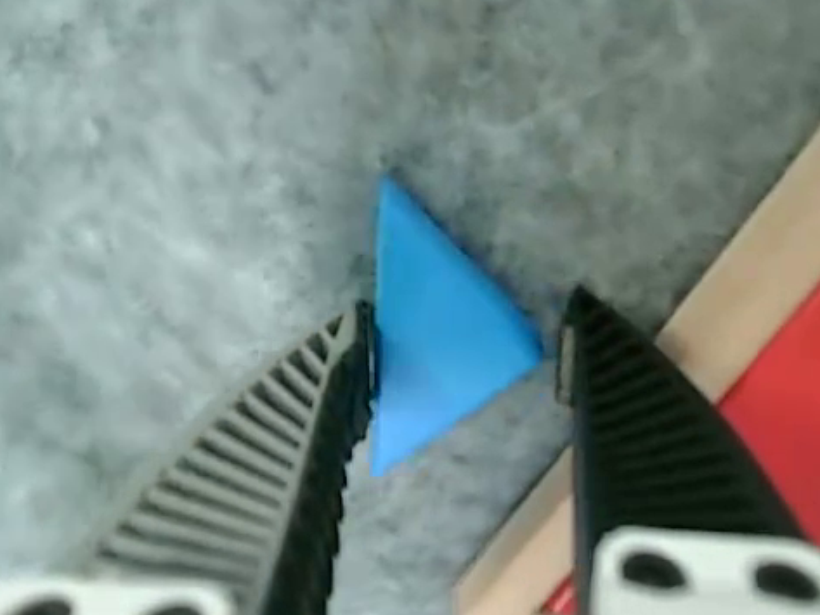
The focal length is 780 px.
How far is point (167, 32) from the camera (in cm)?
10.2
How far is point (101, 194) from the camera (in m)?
0.110
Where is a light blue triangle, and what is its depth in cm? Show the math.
Position in the image: (436, 331)
Endpoints: (376, 325), (536, 329)
Apparent size = √((536 - 376)² + (329 - 325)²) = 160 px
Physical size ≈ 2.3 cm
Depth = focal length × physical size / apparent size = 780 × 2.3 / 160 = 11.2 cm
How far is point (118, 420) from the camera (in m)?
0.124
